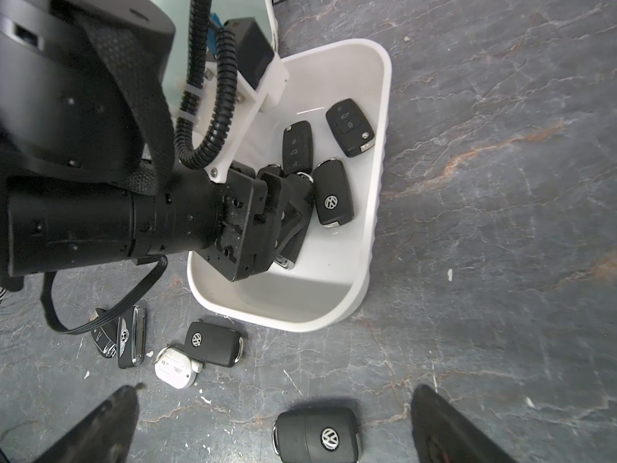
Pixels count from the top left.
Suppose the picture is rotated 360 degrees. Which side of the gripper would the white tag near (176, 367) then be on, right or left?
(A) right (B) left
B
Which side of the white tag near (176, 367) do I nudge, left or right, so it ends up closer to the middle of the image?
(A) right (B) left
B
